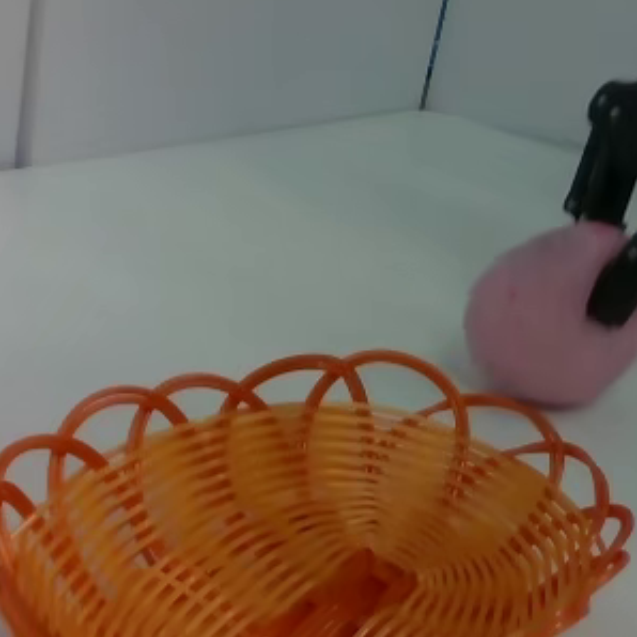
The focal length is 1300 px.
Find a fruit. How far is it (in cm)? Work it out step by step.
Pixel: (546, 321)
Opposite edges: (520, 246), (602, 391)
Size in pixels = √((602 − 520)² + (391 − 246)²) = 167 px
Actual size ≈ 6.0 cm
Distance = focal length × actual size / size in pixels = 1300 × 6.0 / 167 = 46.7 cm
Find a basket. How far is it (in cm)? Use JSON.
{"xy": [298, 597], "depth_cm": 32.0}
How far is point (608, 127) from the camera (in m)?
0.43
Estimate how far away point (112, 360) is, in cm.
42.9
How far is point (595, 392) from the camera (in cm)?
46.4
